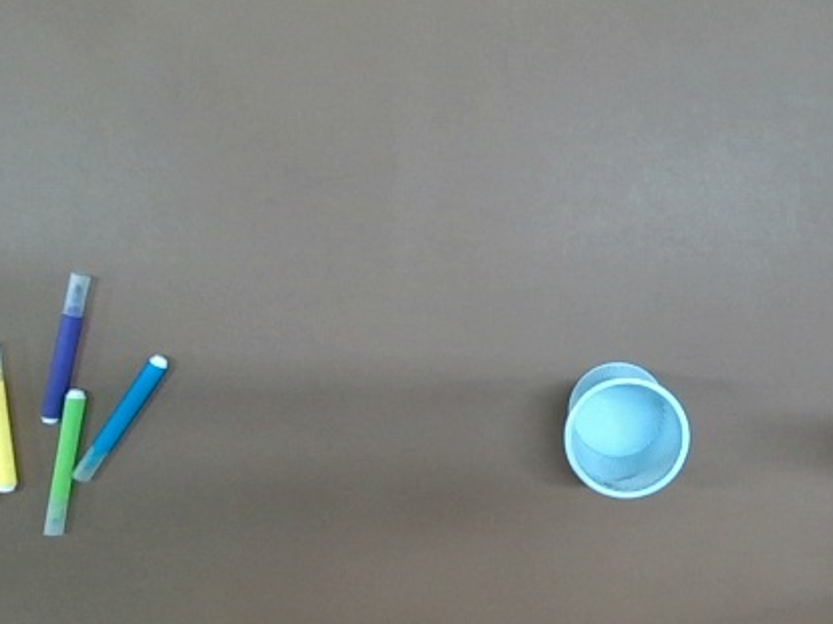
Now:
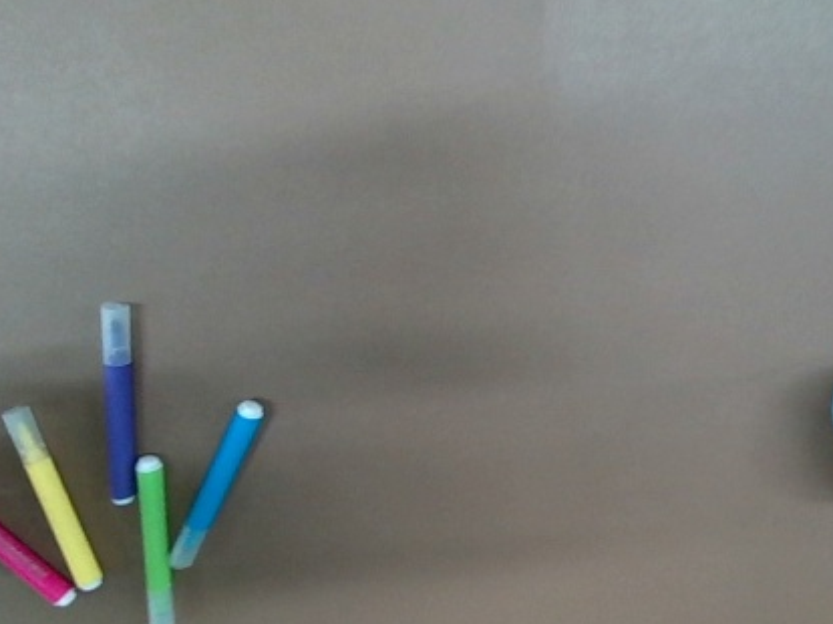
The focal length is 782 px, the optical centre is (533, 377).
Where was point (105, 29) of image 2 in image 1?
[119, 99]
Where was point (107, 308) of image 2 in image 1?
[75, 275]
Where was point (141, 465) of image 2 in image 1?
[70, 394]
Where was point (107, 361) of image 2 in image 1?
[66, 311]
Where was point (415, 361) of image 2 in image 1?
[280, 341]
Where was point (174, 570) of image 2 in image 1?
[74, 483]
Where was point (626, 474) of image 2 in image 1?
[418, 444]
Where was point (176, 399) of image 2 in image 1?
[107, 349]
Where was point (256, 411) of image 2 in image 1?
[163, 363]
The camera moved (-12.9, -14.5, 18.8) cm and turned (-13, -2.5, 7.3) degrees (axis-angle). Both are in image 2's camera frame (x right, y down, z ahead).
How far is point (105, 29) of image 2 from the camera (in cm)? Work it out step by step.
In image 1: (119, 99)
Lens distortion: small
With the camera's turn undone = (119, 99) rotated by (13, 2.5, -7.3) degrees = (75, -51)
Disparity in y = -51 − 29 = -80 px
Pixels from centre = -51 − 377 = -428 px
Depth = (focal length × move down − pixels from centre × move ahead) ÷ disparity = (782 × (-14.5) − (-428) × 18.8) ÷ (-80) = (-11339 − (-8046.4)) ÷ (-80) = -3292.6 ÷ (-80) = 41.2 cm
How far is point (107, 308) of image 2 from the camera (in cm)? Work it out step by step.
In image 1: (75, 275)
Lens distortion: small
With the camera's turn undone = (75, 275) rotated by (13, 2.5, -7.3) degrees = (78, 151)
Disparity in y = 151 − 308 = -157 px
Pixels from centre = 151 − 377 = -226 px
Depth = (focal length × move down − pixels from centre × move ahead) ÷ disparity = (782 × (-14.5) − (-226) × 18.8) ÷ (-157) = (-11339 − (-4248.8)) ÷ (-157) = -7090.2 ÷ (-157) = 45.2 cm
